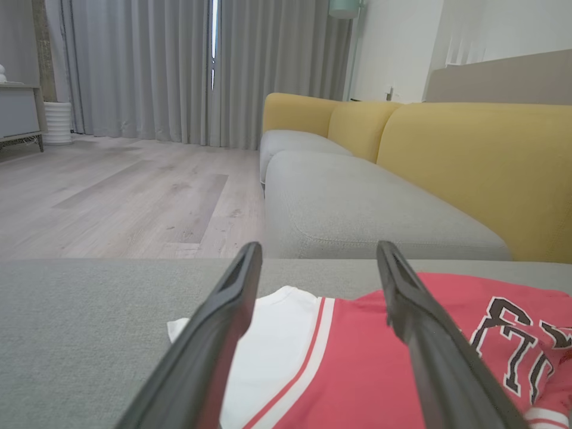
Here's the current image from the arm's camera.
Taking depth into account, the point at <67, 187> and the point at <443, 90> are 2.15 meters apart.
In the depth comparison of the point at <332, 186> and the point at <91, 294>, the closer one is the point at <91, 294>.
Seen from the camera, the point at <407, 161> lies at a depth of 1.27 meters.
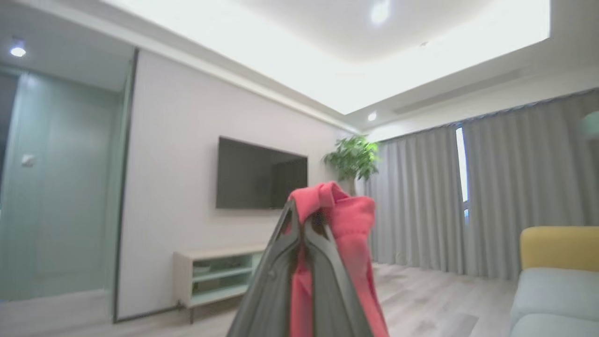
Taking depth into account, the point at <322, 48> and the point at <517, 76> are 2.23 meters apart.
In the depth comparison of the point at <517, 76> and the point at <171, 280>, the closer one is the point at <171, 280>.
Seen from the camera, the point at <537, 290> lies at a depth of 1.25 meters.
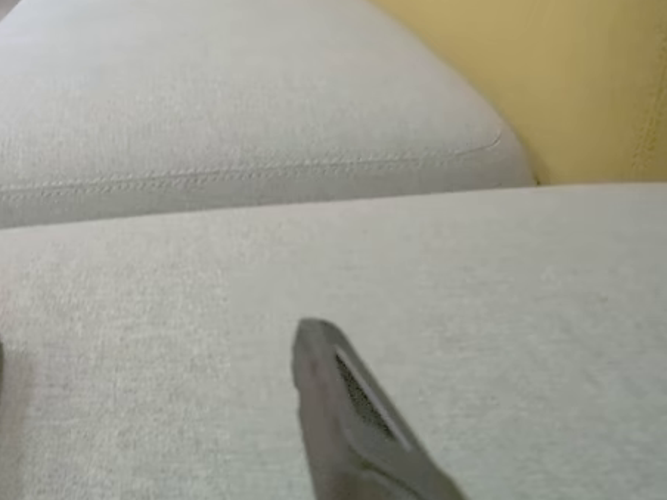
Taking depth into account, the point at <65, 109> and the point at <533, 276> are 0.41 meters apart.
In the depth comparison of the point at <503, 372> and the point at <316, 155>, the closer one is the point at <503, 372>.
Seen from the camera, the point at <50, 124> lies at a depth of 0.57 meters.
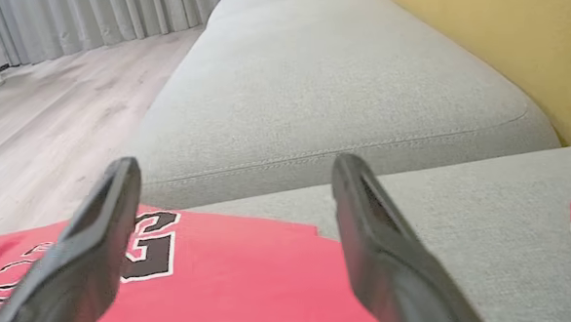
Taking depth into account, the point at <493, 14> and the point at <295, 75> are 0.30 meters apart.
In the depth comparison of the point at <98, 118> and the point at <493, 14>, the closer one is the point at <493, 14>.
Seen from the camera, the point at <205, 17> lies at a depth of 3.51 meters.
